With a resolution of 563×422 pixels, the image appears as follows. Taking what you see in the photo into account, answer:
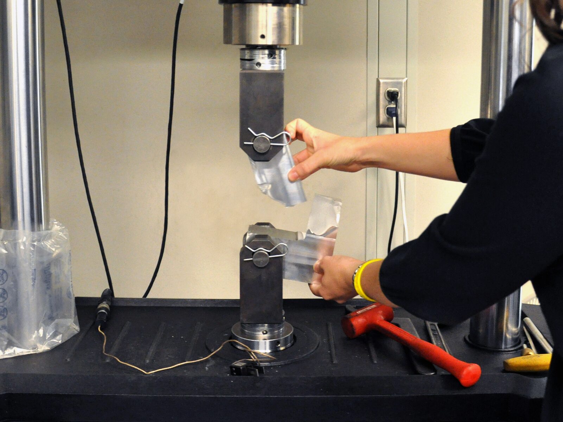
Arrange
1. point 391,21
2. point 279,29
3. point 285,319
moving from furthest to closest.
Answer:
point 391,21 → point 285,319 → point 279,29

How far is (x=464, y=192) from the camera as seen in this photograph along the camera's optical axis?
23.4 inches

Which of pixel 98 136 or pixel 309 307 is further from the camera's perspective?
pixel 98 136

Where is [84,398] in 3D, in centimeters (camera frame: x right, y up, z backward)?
(-26, -24, -80)

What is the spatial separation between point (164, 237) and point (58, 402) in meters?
0.67

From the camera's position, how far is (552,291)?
24.0 inches

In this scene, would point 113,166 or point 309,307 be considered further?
point 113,166

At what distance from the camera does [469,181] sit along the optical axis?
1.94 ft

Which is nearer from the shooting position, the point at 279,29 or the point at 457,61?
the point at 279,29

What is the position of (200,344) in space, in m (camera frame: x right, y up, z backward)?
(-0.13, -0.21, -0.97)

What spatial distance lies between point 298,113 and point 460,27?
42 centimetres

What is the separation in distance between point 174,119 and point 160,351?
674 mm

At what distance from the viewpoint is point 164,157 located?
4.83 ft

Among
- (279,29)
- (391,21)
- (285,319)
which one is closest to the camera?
(279,29)

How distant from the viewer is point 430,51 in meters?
1.43

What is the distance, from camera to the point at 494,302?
64 centimetres

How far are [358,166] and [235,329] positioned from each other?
1.08 ft

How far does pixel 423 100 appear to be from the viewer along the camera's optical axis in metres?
1.45

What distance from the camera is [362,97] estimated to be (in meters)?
1.44

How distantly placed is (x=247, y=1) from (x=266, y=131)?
180 millimetres

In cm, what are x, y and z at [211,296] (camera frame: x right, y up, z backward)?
(-18, -22, -157)

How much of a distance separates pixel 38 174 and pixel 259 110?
0.36 metres

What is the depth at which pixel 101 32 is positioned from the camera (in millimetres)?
1402
